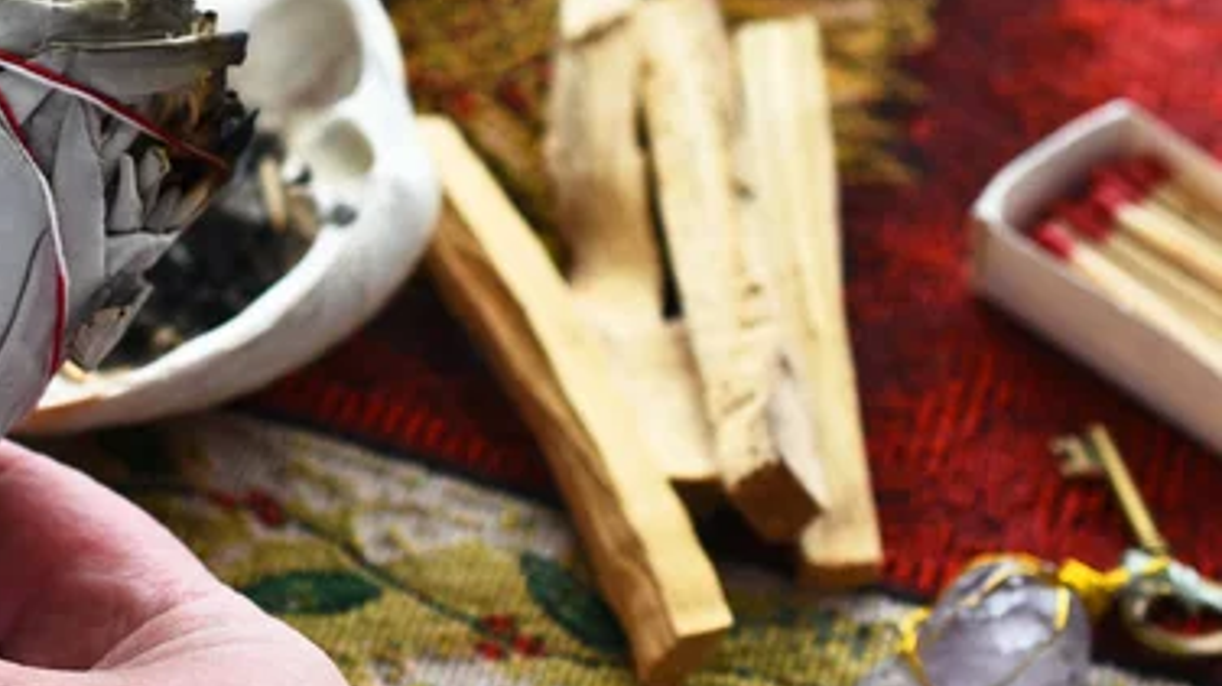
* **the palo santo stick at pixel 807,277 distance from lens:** 0.42 m
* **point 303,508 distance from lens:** 0.40 m
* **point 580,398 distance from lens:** 0.40 m
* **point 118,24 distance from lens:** 0.33 m
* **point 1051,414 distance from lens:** 0.41 m
